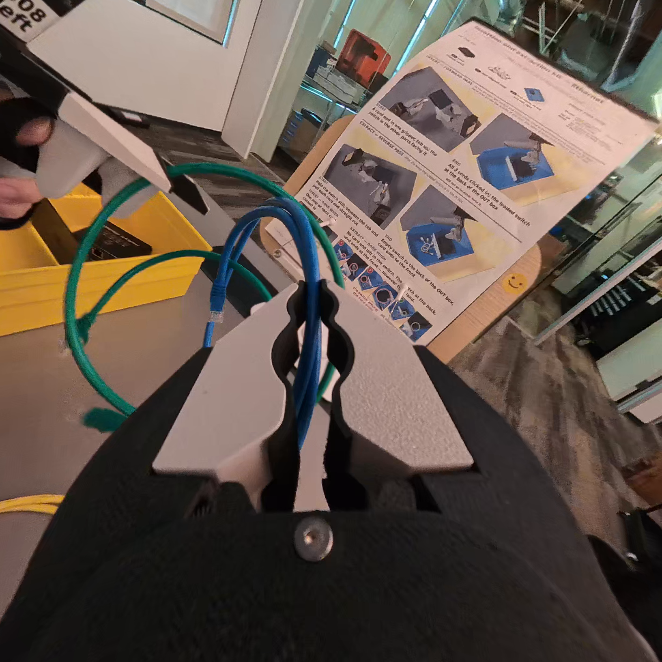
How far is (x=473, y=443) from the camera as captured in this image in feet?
0.237

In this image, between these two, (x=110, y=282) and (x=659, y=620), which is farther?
(x=659, y=620)

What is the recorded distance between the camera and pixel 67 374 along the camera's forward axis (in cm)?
34.8

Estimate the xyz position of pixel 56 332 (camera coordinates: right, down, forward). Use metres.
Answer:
(-0.325, 0.000, 0.370)

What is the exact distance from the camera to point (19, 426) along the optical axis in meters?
0.298

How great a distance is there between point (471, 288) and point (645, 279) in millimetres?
5257

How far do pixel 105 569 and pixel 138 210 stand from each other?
60.0cm

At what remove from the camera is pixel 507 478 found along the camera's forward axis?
0.066m

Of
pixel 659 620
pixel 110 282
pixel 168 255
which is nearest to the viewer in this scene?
pixel 168 255

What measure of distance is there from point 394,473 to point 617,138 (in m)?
0.516

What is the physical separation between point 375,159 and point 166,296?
0.358 m

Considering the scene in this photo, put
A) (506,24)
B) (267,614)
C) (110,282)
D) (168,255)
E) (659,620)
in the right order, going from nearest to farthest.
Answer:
(267,614), (168,255), (110,282), (659,620), (506,24)

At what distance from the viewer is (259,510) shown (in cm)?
34.0

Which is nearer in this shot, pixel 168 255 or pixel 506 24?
pixel 168 255

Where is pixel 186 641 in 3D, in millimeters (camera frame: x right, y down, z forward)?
(-18, 38, 43)

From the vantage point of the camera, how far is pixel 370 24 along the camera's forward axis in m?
3.671

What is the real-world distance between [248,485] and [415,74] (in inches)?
20.64

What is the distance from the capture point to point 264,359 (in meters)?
0.092

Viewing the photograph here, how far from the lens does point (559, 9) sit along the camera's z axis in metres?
4.019

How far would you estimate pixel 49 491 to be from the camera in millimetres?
282

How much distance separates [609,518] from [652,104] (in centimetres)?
521.3

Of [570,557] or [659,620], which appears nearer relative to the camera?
[570,557]

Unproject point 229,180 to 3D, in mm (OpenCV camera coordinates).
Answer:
(-867, -1282, 2632)
